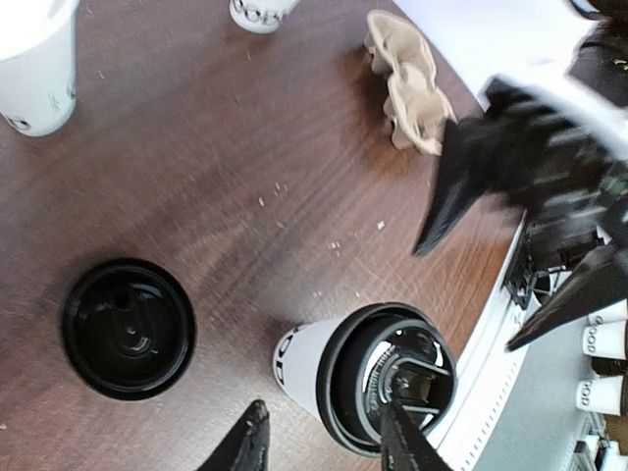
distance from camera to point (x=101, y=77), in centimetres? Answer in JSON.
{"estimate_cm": 22.2}
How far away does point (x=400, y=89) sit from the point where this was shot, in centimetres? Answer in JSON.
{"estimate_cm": 34.2}
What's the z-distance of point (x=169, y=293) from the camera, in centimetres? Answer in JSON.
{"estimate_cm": 19.4}
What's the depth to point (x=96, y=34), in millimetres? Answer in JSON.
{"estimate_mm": 222}
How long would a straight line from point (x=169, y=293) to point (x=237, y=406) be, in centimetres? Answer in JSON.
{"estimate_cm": 10.4}
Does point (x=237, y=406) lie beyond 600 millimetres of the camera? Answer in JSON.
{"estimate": false}
